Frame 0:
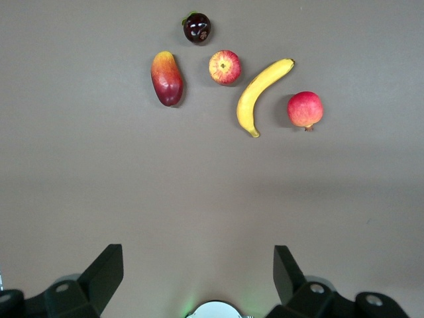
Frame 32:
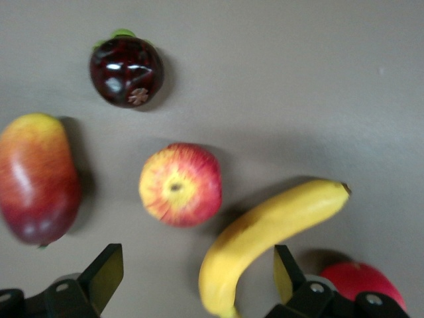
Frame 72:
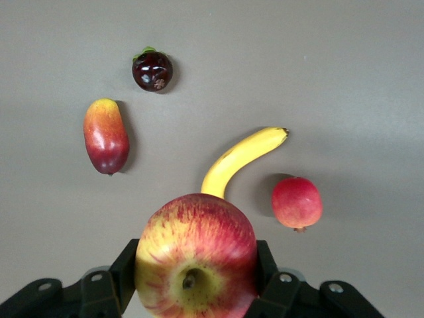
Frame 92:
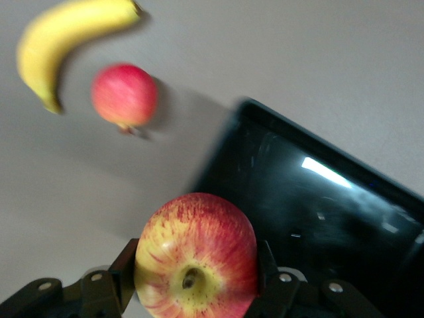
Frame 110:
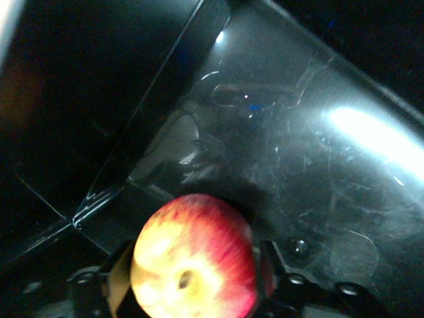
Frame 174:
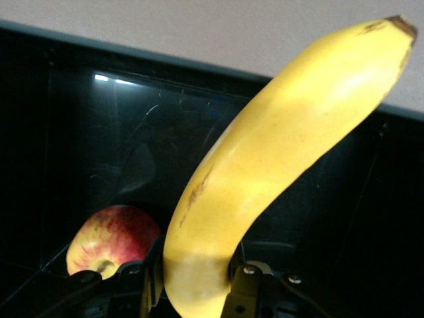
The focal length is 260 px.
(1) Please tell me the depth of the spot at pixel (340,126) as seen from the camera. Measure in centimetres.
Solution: about 9.3 cm
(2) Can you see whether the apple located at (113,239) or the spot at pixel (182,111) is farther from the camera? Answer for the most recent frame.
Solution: the spot at pixel (182,111)
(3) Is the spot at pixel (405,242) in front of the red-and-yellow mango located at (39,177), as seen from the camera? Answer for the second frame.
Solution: no
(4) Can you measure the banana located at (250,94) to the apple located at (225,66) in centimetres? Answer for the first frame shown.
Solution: about 8.6 cm
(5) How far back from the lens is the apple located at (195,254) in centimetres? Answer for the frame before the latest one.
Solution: about 12.6 cm
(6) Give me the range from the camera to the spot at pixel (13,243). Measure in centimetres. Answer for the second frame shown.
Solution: about 27.8 cm
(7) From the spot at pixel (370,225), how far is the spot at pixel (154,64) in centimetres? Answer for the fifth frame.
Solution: about 17.2 cm
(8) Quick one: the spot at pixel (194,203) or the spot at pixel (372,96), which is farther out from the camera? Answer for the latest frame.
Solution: the spot at pixel (194,203)
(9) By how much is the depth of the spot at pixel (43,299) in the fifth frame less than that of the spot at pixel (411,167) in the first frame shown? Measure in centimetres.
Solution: 51.8 cm
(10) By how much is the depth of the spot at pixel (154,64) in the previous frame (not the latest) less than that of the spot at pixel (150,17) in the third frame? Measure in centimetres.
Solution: 25.0 cm
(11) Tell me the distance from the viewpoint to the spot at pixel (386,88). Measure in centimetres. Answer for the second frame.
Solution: about 24.8 cm
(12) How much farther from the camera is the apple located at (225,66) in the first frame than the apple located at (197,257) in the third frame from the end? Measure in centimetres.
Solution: 41.9 cm
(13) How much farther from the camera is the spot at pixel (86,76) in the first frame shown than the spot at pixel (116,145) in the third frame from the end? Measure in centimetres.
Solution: 25.6 cm
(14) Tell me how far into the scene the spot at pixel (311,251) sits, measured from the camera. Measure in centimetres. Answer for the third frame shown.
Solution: about 45.3 cm
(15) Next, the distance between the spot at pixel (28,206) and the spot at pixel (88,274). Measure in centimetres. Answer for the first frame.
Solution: about 76.5 cm
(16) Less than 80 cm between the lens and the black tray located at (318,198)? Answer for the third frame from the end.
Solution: yes
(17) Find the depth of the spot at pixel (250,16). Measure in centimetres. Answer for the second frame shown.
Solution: about 24.1 cm
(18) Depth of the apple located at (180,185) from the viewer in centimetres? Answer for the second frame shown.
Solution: about 20.3 cm
